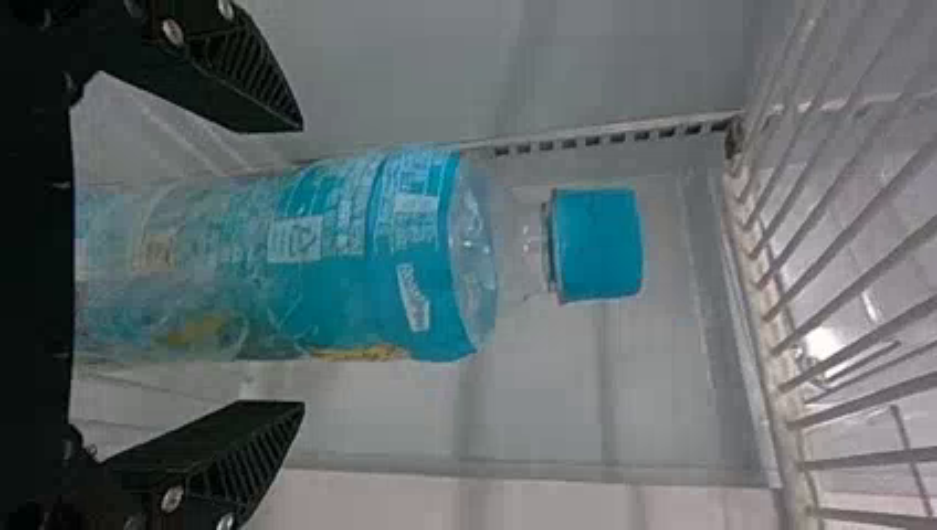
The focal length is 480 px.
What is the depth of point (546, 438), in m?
0.27
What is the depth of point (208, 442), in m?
0.12
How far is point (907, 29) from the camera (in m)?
0.13
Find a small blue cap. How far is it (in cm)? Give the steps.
Pixel: (593, 215)
Endpoints: (593, 191), (599, 297)
Size in the image = sqrt((599 - 593)**2 + (297 - 191)**2) = 106 px
Real size ~ 2.7 cm
Distance = focal length * real size / size in the image = 480 * 2.7 / 106 = 12.2 cm
